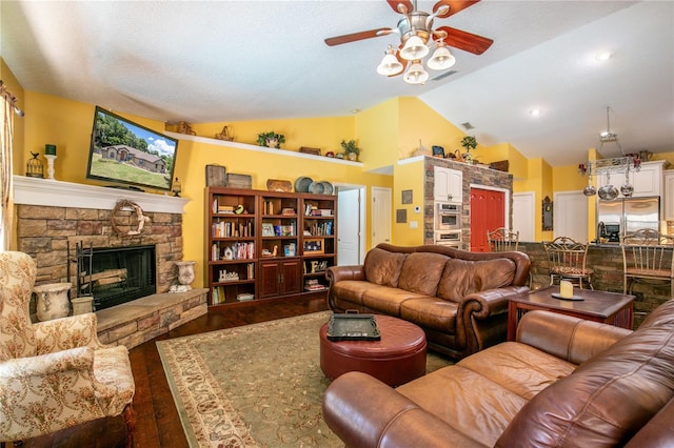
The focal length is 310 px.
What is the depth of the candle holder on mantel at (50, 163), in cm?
297.5
